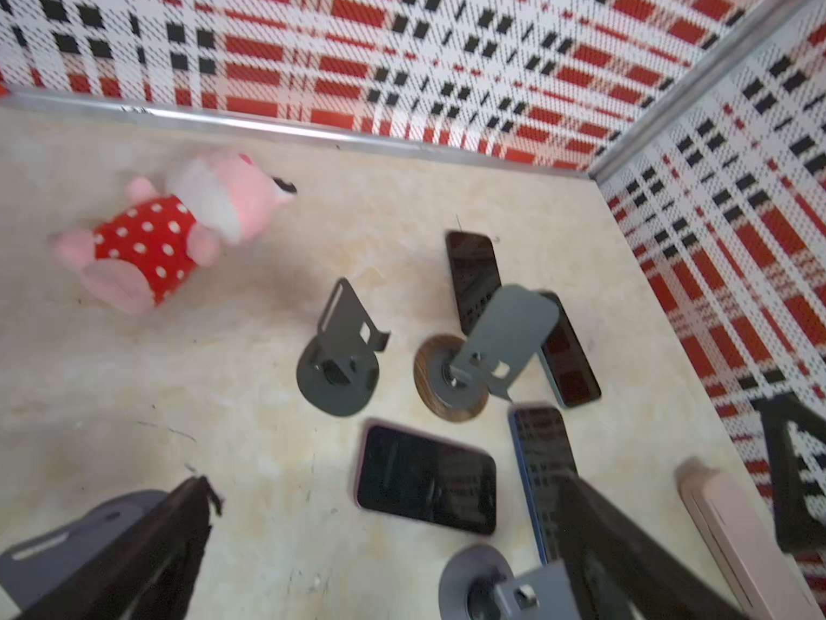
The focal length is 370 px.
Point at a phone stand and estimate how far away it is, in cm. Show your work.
Position in the image: (462, 371)
Edges: (423, 401), (557, 307)
Apparent size = √((557 − 423)² + (401 − 307)²) = 164 px
Physical size ≈ 16.1 cm
Distance = focal length × physical size ÷ apparent size = 370 × 16.1 ÷ 164 = 36.3 cm
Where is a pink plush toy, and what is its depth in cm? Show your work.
Position in the image: (134, 258)
Edges: (84, 285), (255, 166)
Apparent size = √((255 − 84)² + (285 − 166)²) = 208 px
Physical size ≈ 16.6 cm
Distance = focal length × physical size ÷ apparent size = 370 × 16.6 ÷ 208 = 29.5 cm
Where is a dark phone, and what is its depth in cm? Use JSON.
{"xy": [563, 357], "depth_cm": 47.9}
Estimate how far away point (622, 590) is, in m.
0.068
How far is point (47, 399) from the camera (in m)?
0.287
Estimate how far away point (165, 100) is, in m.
0.475
